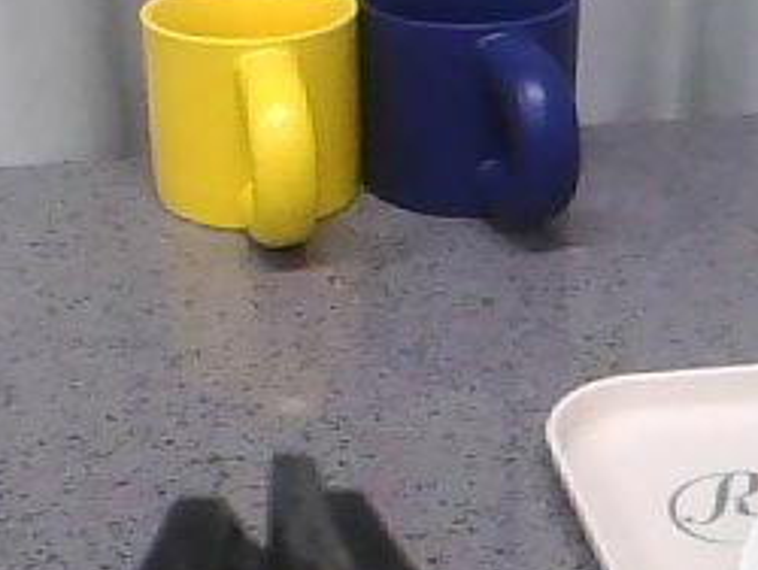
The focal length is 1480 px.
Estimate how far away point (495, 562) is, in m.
0.41
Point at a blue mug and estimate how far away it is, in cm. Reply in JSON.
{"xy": [462, 40], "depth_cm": 56.9}
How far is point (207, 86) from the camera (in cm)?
58.0
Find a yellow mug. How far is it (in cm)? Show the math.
Position in the image: (253, 56)
Edges: (149, 114), (358, 108)
Size in pixels = √((358 − 149)² + (114 − 108)²) = 209 px
True size ≈ 8.6 cm
Distance from the camera = focal length × true size / size in pixels = 1480 × 8.6 / 209 = 60.9 cm
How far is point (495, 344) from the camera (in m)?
0.51
